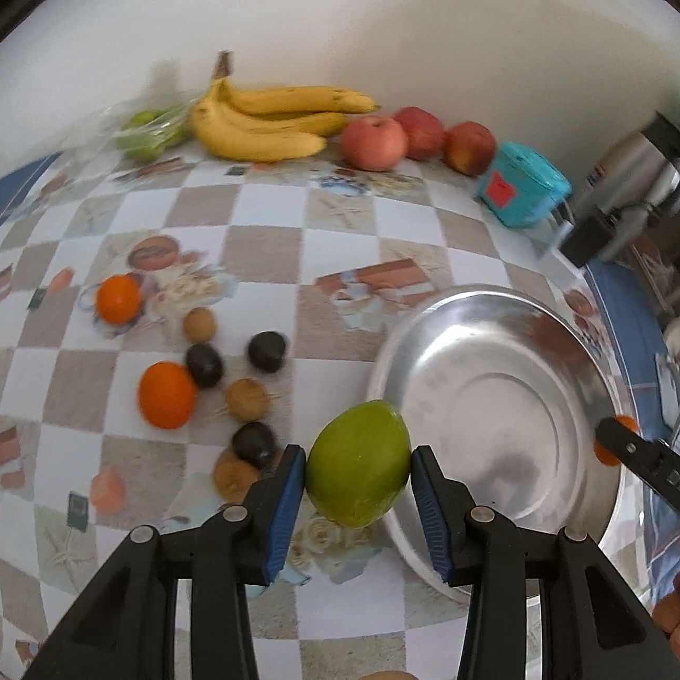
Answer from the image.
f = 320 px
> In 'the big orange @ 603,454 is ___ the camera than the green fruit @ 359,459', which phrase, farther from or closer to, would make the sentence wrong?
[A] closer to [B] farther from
[A]
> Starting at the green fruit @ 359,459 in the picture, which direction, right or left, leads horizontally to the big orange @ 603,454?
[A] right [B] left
[A]
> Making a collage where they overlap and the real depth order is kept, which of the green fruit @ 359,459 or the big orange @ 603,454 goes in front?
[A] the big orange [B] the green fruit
[B]
